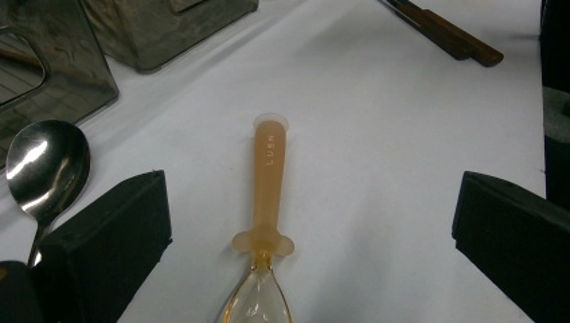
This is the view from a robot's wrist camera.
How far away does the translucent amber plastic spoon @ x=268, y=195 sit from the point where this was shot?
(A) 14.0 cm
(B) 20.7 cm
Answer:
(A)
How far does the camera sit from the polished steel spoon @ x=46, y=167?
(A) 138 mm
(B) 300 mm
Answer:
(A)
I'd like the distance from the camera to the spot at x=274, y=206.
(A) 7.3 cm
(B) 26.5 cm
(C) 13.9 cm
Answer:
(C)
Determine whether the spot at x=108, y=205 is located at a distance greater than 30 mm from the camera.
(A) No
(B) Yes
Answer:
(B)
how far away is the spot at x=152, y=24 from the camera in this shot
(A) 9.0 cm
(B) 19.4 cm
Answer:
(B)
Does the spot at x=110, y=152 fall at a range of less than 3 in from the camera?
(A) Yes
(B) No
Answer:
(B)
